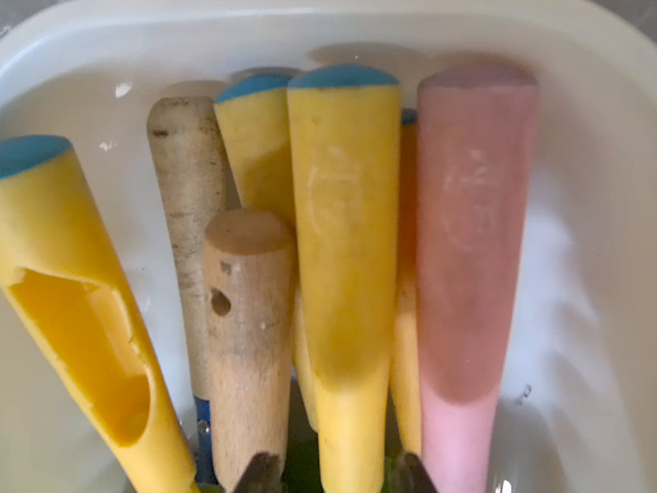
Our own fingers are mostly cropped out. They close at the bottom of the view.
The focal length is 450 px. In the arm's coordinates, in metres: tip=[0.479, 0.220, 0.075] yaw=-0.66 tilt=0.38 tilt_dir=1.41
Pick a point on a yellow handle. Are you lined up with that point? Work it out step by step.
Yellow handle: pixel (18, 195)
Going straight down, the gripper lands at: (341, 426)
Gap right in the image ≈ -0.064 m
Gap up in the image ≈ 0.055 m
Image right, in the arm's axes = (cos(yaw), sin(yaw)) = (cos(-0.66), sin(-0.66)) = (0.790, -0.613)
Image up, in the arm's axes = (-sin(yaw), cos(yaw)) = (0.613, 0.790)
Move = gap right · image right + gap up · image up = -0.064 · (0.790, -0.613) + 0.055 · (0.613, 0.790) = (-0.017, 0.083) m
Target = tip + move = (0.479, 0.220) + (-0.017, 0.083) = (0.462, 0.303) m
Length of the move = √((-0.017)² + 0.083²) = 0.085 m
Lined up (within 0.02 m)? 0.085 ≥ 0.02, so no
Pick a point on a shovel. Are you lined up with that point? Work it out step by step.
Shovel: pixel (345, 100)
Going straight down, the gripper lands at: (341, 426)
Gap right in the image ≈ 0.003 m
Gap up in the image ≈ 0.073 m
Image right, in the arm's axes = (cos(yaw), sin(yaw)) = (cos(-0.66), sin(-0.66)) = (0.790, -0.613)
Image up, in the arm's axes = (-sin(yaw), cos(yaw)) = (0.613, 0.790)
Move = gap right · image right + gap up · image up = 0.003 · (0.790, -0.613) + 0.073 · (0.613, 0.790) = (0.047, 0.056) m
Target = tip + move = (0.479, 0.220) + (0.047, 0.056) = (0.526, 0.276) m
Length of the move = √(0.047² + 0.056²) = 0.073 m
Lined up (within 0.02 m)? 0.073 ≥ 0.02, so no
